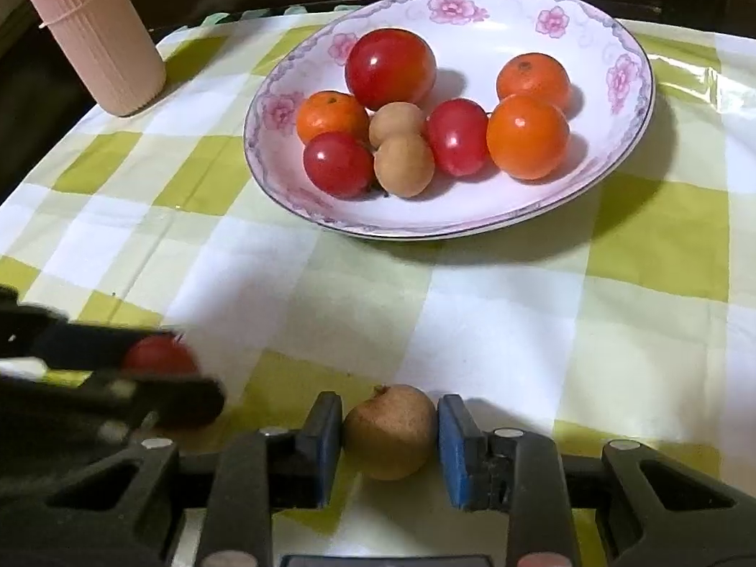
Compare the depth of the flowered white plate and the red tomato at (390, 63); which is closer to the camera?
the red tomato
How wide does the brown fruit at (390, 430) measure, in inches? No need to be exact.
I'd put it at 1 inch.
